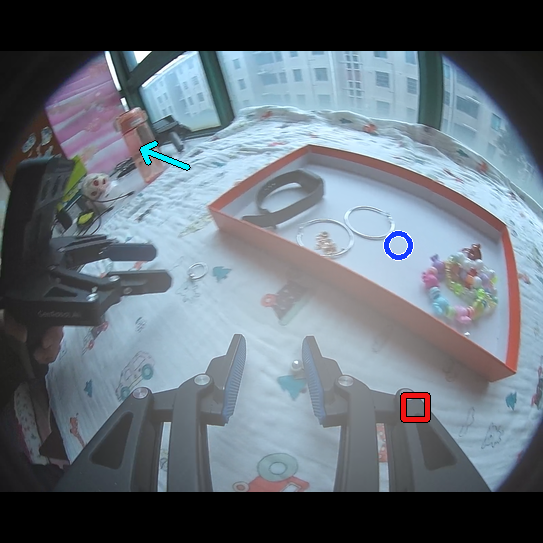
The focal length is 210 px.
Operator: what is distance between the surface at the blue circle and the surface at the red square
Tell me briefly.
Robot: The distance is about 145 millimeters.
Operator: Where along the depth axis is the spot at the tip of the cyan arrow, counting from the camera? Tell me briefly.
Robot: The camera is 350 millimeters from the spot at the tip of the cyan arrow.
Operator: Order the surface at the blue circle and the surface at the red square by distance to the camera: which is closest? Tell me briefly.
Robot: The surface at the red square is closer.
